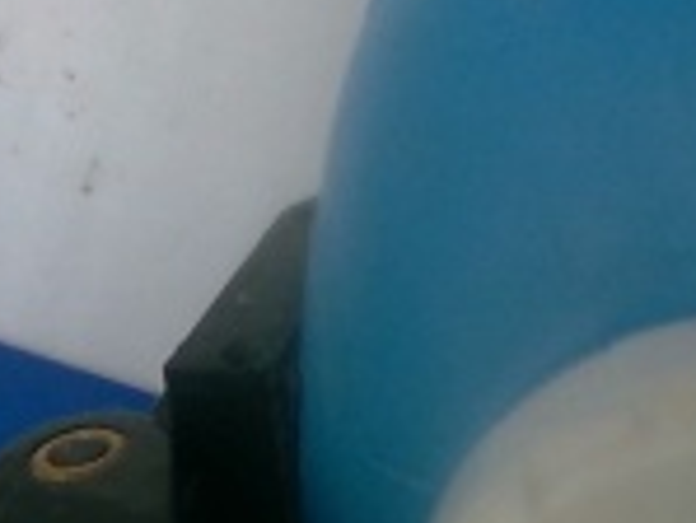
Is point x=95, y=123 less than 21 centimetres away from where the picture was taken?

nope

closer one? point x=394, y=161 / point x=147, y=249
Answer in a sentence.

Between point x=394, y=161 and point x=147, y=249, the one closer to the camera is point x=394, y=161.

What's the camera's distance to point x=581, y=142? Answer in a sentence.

Point x=581, y=142 appears at a camera distance of 8.2 centimetres.

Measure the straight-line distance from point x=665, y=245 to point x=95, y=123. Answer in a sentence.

distance from point x=665, y=245 to point x=95, y=123 is roughly 24.3 centimetres

